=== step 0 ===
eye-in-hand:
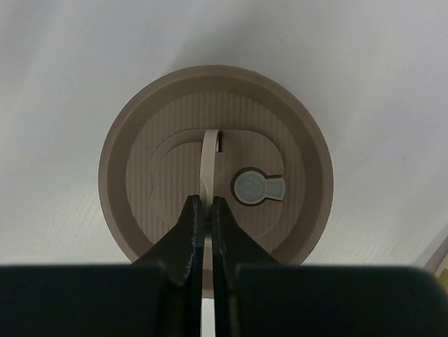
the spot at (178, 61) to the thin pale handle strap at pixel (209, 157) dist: 0.102 m
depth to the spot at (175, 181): 0.167 m
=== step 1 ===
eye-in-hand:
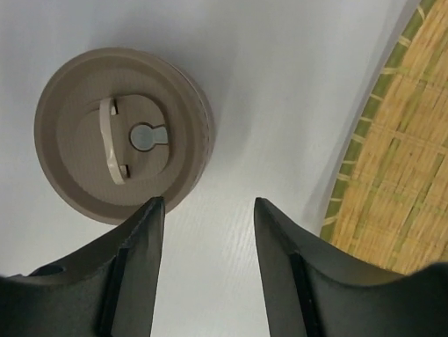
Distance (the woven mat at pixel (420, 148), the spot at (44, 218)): 0.315 m
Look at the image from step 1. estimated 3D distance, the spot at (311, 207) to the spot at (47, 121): 0.202 m
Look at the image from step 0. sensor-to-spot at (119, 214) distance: 0.167 m
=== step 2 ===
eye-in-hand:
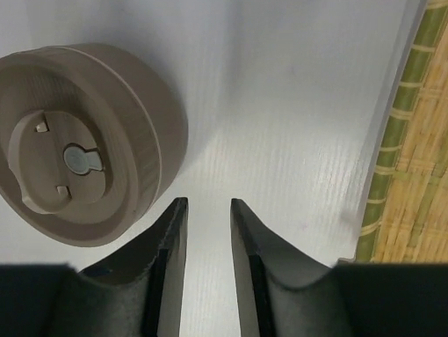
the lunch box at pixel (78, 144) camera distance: 0.174 m
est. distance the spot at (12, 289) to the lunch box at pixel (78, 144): 0.153 m
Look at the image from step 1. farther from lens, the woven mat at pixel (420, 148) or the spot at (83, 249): the woven mat at pixel (420, 148)
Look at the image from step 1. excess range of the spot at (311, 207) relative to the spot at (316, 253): 0.186 m
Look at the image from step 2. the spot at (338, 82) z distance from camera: 0.179 m
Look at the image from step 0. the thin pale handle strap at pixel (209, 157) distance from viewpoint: 0.144 m
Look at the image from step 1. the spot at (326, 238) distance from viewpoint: 0.253 m
